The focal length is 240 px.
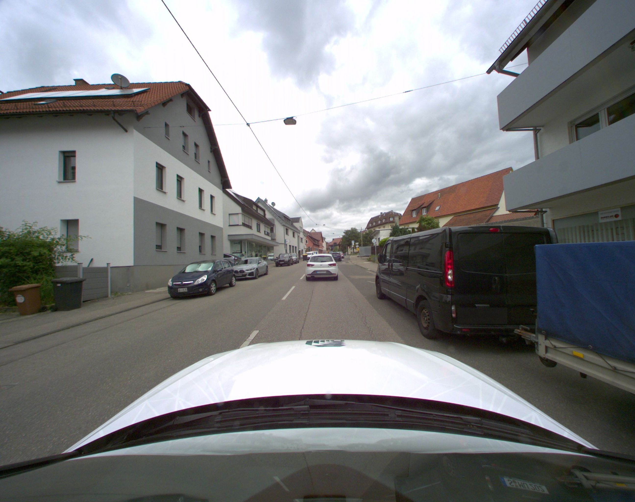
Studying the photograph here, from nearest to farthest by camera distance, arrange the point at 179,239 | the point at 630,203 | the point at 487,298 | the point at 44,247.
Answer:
the point at 487,298 < the point at 630,203 < the point at 44,247 < the point at 179,239

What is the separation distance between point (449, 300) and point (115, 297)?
1229 cm

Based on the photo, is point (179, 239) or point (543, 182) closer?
point (543, 182)

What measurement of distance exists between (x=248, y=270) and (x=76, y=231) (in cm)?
833

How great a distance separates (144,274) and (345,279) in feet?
33.3

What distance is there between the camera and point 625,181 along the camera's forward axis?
515cm

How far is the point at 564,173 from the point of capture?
5.89 meters

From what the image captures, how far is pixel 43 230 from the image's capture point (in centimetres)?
906

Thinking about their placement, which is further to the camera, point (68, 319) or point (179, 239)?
point (179, 239)

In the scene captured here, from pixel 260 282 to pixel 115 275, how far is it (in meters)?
6.58

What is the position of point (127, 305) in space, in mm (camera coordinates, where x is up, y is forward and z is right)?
(-1928, 8313, -6811)

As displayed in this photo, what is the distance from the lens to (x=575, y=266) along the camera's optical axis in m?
2.14

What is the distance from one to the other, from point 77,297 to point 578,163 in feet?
48.7

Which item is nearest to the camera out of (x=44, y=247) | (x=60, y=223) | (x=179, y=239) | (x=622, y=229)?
(x=622, y=229)

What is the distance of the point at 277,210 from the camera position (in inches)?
1988

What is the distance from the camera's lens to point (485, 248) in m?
3.60

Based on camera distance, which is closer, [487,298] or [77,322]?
[487,298]

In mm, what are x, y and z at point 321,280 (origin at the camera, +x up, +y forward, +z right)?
(-1621, 12714, -17)

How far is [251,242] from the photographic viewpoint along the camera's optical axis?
102ft

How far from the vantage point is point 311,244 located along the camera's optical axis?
3088 inches

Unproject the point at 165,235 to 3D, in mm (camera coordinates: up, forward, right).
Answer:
(792, 13364, -8813)

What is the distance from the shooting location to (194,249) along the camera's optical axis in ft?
53.5

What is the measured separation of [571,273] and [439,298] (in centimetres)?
172
